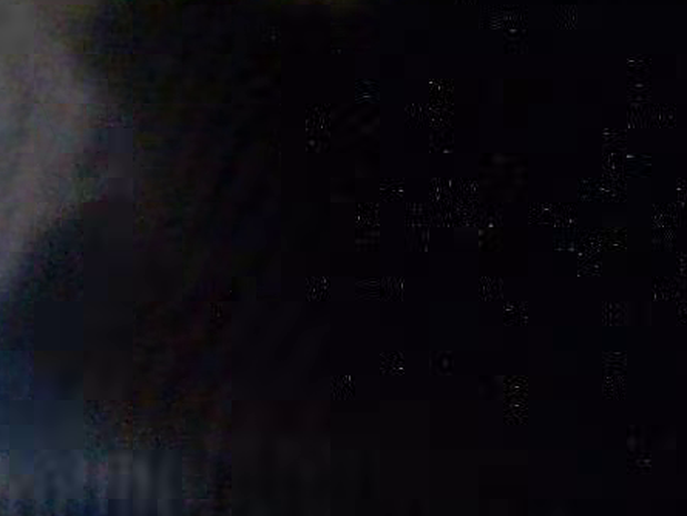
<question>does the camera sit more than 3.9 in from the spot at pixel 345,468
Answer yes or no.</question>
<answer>No.</answer>
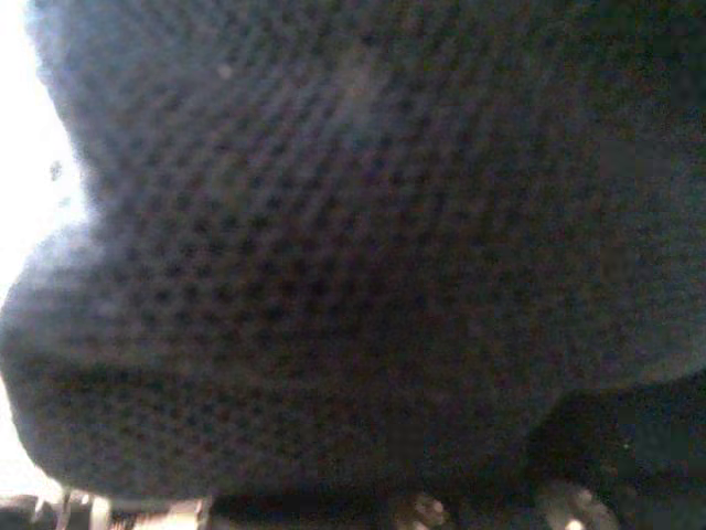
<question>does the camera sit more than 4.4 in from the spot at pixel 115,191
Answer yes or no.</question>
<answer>No.</answer>
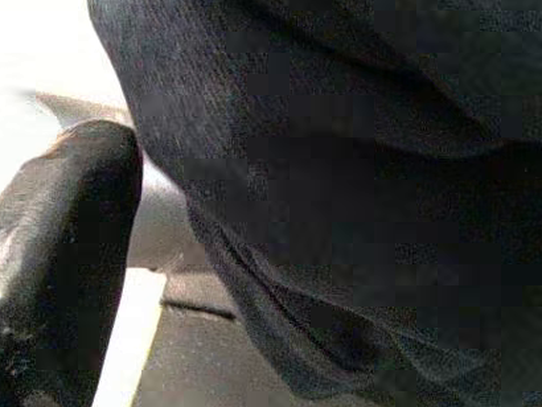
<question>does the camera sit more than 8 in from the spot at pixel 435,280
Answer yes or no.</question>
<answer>No.</answer>
